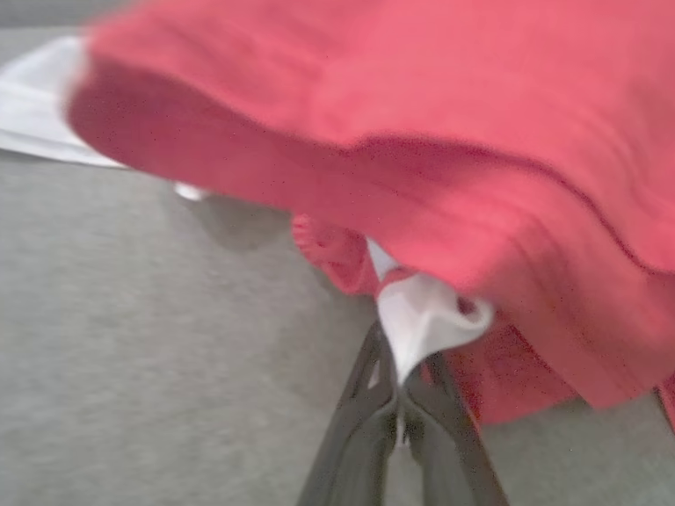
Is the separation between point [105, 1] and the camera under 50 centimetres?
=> Yes.
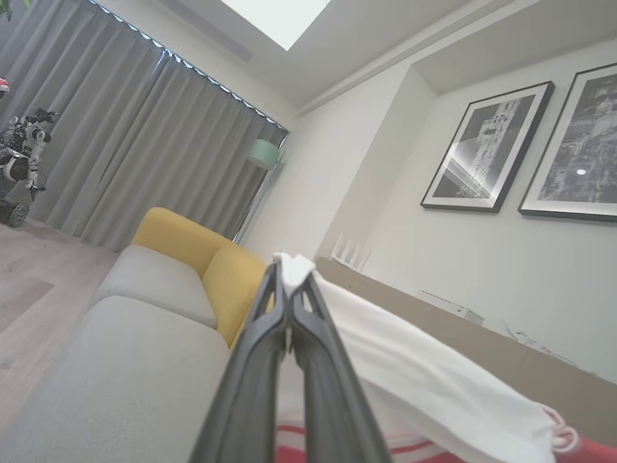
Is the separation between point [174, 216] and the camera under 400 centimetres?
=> Yes.
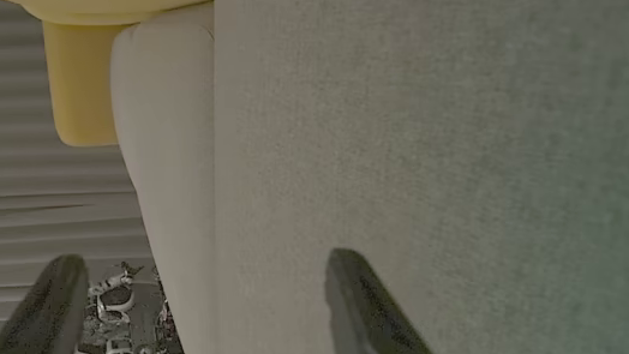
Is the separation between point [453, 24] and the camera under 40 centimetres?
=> Yes.
